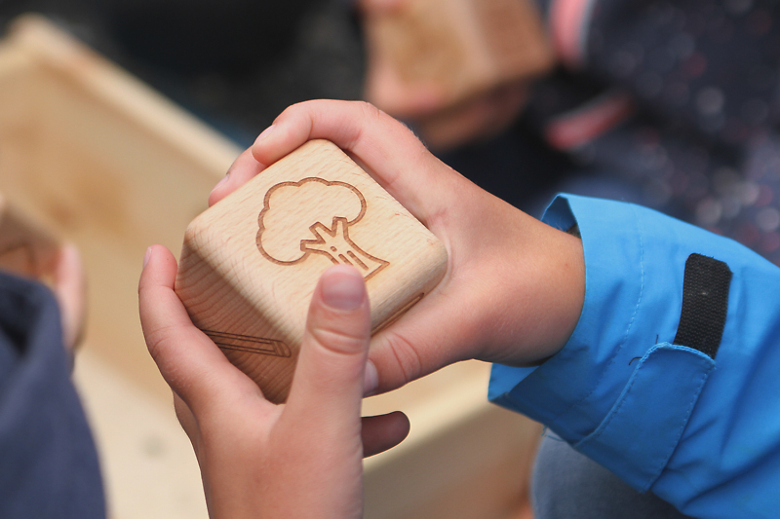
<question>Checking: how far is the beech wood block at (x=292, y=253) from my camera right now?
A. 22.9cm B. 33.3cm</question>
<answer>B</answer>
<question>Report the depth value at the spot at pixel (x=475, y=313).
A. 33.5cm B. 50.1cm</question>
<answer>A</answer>
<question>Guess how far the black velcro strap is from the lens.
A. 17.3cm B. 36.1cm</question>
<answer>B</answer>
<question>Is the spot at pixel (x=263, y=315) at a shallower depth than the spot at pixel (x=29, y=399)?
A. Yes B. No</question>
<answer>A</answer>
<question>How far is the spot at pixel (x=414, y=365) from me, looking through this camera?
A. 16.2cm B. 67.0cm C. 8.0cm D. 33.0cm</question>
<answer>D</answer>
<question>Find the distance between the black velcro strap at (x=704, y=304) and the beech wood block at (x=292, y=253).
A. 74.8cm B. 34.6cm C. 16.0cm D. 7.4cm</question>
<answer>C</answer>
